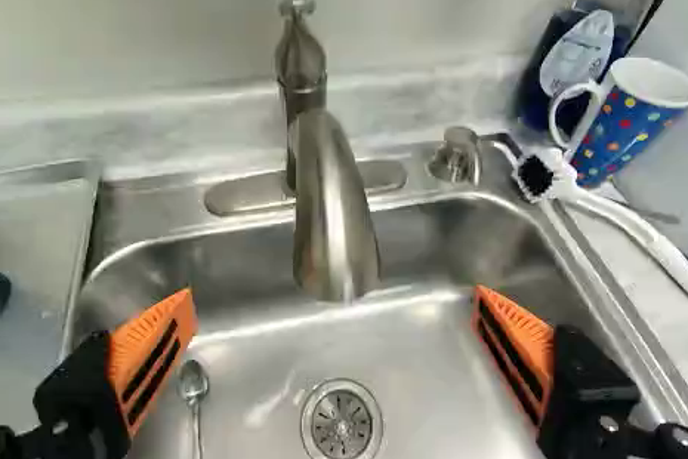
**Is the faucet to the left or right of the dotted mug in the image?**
left

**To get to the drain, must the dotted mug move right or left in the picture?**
left

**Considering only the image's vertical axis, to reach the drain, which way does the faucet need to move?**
down

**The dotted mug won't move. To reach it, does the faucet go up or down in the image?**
up

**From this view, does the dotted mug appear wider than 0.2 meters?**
no

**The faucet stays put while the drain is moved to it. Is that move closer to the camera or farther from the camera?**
closer

